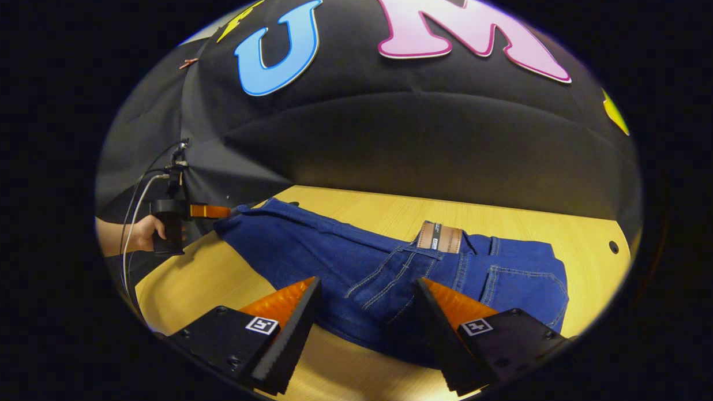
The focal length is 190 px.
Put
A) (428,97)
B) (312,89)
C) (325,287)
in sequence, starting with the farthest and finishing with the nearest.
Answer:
(312,89), (428,97), (325,287)

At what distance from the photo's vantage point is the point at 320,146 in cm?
42.4

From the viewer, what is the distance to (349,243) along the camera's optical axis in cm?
29.1

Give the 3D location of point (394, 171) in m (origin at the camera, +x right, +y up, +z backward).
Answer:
(0.085, 0.073, -0.401)

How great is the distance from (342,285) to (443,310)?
5.68 inches

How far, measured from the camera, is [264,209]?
442 mm

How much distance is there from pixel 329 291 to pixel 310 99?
0.392 m

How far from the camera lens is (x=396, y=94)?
26.1 centimetres

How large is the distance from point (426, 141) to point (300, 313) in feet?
1.117

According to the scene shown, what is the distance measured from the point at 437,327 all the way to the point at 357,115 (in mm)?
367

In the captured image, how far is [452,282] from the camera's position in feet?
0.553

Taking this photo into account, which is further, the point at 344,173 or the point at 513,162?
the point at 344,173

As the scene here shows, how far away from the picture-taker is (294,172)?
55.5 cm

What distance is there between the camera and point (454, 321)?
7.0 centimetres

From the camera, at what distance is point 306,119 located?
0.372 m

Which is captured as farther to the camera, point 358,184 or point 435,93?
point 358,184

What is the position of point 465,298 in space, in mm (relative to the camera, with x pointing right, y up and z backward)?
(74, -75, -93)

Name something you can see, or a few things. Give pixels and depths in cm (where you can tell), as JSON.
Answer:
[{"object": "wooden table", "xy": [511, 218], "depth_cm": 28.4}, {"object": "back pocket", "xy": [522, 282]}]
